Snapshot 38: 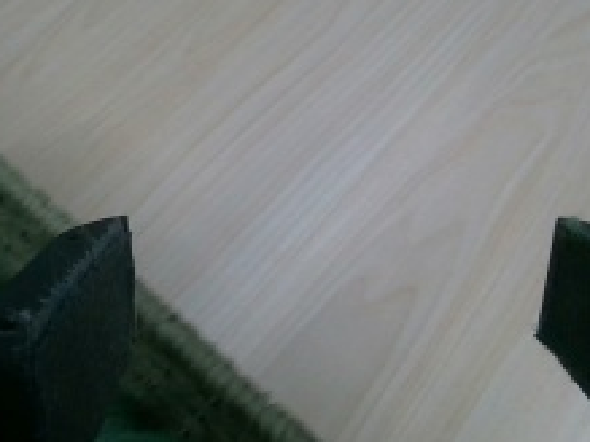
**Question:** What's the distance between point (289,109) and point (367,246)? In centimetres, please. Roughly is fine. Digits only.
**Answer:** 9

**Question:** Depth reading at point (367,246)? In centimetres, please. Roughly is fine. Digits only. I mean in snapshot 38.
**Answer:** 28

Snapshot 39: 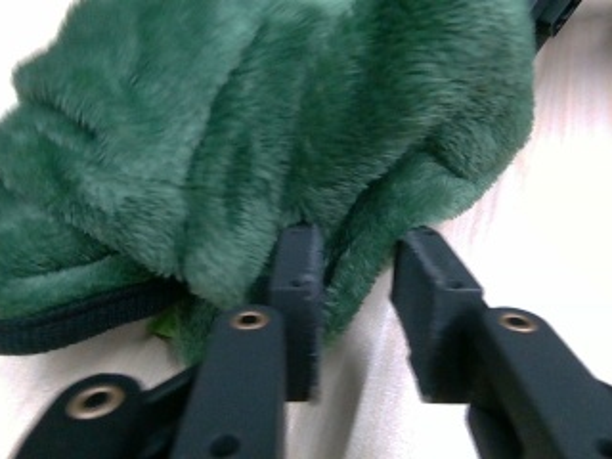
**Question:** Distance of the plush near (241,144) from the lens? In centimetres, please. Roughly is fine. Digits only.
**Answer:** 11

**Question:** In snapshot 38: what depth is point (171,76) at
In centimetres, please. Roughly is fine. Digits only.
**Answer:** 33

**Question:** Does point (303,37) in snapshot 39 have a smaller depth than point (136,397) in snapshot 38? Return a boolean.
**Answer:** true

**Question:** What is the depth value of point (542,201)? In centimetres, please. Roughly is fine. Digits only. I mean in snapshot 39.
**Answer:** 16

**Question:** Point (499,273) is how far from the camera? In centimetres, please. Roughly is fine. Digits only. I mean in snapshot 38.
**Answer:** 27

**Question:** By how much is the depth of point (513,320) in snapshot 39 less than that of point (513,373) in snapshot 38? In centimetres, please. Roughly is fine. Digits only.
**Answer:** 18

